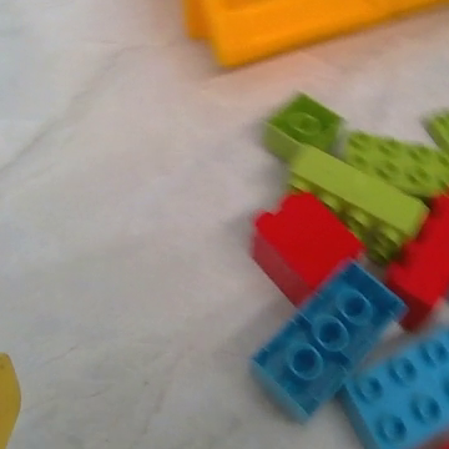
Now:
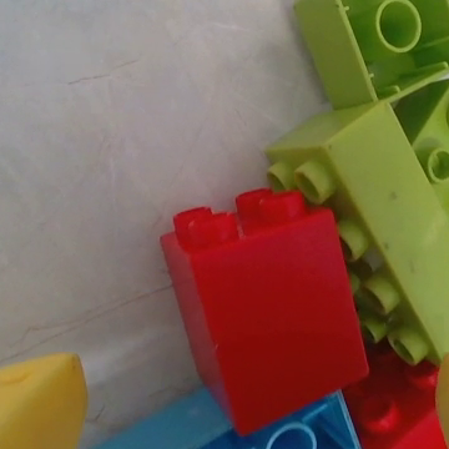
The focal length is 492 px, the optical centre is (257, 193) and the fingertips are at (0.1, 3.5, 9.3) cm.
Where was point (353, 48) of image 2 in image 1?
[288, 138]
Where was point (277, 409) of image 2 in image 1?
[326, 270]
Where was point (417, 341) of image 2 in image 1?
[389, 231]
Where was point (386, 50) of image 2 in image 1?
[307, 135]
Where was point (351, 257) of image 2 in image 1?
[334, 209]
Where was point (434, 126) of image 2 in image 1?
[345, 148]
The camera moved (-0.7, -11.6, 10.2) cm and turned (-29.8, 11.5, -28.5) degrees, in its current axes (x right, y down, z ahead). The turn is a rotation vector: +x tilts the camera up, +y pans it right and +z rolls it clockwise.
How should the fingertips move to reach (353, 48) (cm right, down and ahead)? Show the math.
Same point in image 1: (288, 138)
Lens distortion: small
Without the rotation = (288, 138) rotated by (29.8, -11.5, 28.5) degrees = (288, -153)
Parallax in y = -153 - 48 = -201 px
Pixels from centre = -153 - 193 = -346 px
Depth = (focal length * move down - pixels from centre * move ahead) / parallax = (492 * (-11.6) - (-346) * 10.2) / (-201) = (-5707.2 - (-3529.2)) / (-201) = -2178 / (-201) = 10.8 cm
Right of the camera = (x - centre x) * depth / focal length = (353 - 257) * 10.8 / 492 = 2.1 cm
Down from the camera = (y - centre y) * depth / focal length = (48 - 193) * 10.8 / 492 = -3.2 cm
From the fingertips = (right, down, depth) - fingertips = (2.1, -3.2, 10.8) - (0.1, 3.5, 9.3) = (2.0, -6.7, 1.5) cm
Between the fingers? no
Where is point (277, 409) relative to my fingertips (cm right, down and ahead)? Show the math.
Same point in image 1: (326, 270)
Lens distortion: small
Without the rotation = (326, 270) rotated by (29.8, -11.5, 28.5) degrees = (248, 16)
Parallax in y = 16 - 409 = -393 px
Pixels from centre = 16 - 193 = -177 px
Depth = (focal length * move down - pixels from centre * move ahead) / parallax = (492 * (-11.6) - (-177) * 10.2) / (-393) = (-5707.2 - (-1805.4)) / (-393) = -3901.8 / (-393) = 9.9 cm
Right of the camera = (x - centre x) * depth / focal length = (277 - 257) * 9.9 / 492 = 0.4 cm
Down from the camera = (y - centre y) * depth / focal length = (409 - 193) * 9.9 / 492 = 4.3 cm
From the fingertips = (right, down, depth) - fingertips = (0.4, 4.3, 9.9) - (0.1, 3.5, 9.3) = (0.3, 0.8, 0.6) cm
Between the fingers? maybe
